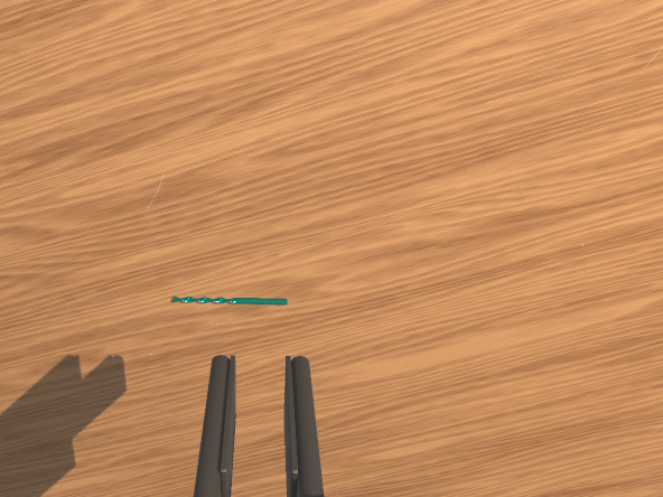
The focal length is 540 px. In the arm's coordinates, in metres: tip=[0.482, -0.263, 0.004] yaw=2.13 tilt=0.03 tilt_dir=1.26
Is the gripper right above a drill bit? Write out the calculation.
Drill bit: pixel (234, 300)
Going straight down, the gripper lands at: (257, 223)
Error right in the image ≈ -0.010 m
Error up in the image ≈ -0.041 m
Image right, in the arm's axes = (cos(yaw), sin(yaw)) = (cos(2.13), sin(2.13)) = (-0.531, 0.848)
Image up, in the arm's axes = (-sin(yaw), cos(yaw)) = (-0.848, -0.531)
Move = error right × image right + error up × image up = -0.010 × (-0.531, 0.848) + (-0.041) × (-0.848, -0.531) = (0.040, 0.013) m
Target = tip + move = (0.482, -0.263) + (0.040, 0.013) = (0.522, -0.250) m
Length of the move = √(0.040² + 0.013²) = 0.042 m
Lined up (within 0.02 m)? 0.042 ≥ 0.02, so no
